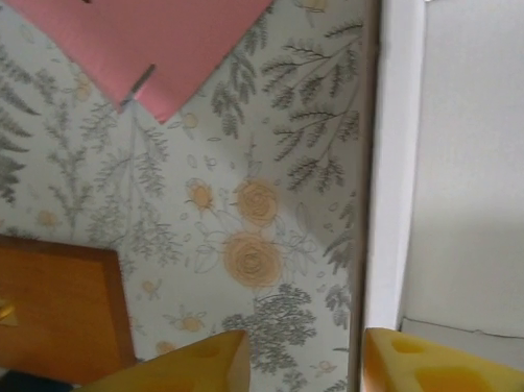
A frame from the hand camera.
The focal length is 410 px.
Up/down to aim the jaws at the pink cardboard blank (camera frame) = up
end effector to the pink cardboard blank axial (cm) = 16
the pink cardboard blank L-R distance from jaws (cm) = left by 7
